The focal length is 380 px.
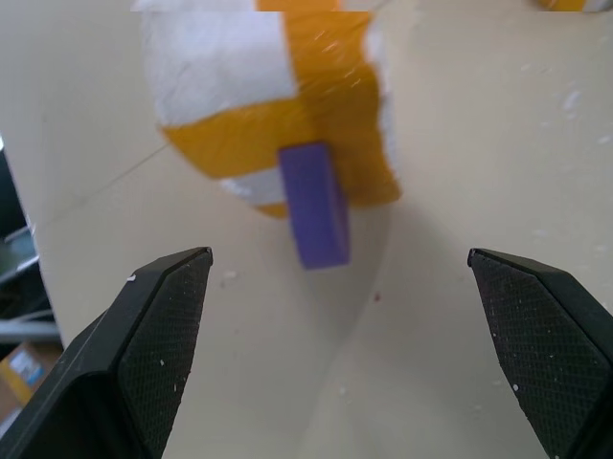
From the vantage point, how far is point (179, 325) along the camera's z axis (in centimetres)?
7.8

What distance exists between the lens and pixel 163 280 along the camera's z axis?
76mm

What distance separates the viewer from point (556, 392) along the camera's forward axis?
2.68 inches

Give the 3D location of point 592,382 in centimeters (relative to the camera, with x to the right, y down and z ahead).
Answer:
(4.6, 2.5, 6.1)

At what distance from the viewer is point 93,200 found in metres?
0.369

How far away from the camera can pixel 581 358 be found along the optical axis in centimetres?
6.2

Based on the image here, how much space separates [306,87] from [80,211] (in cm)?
32.7

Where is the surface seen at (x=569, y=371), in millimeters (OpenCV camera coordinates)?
(46, 25, 65)

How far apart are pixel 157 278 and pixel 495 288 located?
7.7 centimetres

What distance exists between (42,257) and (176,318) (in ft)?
1.259

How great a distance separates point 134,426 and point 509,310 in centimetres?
7.9

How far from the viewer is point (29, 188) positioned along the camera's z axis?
1.300ft

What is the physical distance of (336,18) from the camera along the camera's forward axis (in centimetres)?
12.7

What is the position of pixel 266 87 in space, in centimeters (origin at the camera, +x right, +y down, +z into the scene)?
(-1.5, -5.3, 13.8)

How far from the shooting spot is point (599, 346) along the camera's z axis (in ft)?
0.199

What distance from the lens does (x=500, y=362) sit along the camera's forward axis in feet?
0.289

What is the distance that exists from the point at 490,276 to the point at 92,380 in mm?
88
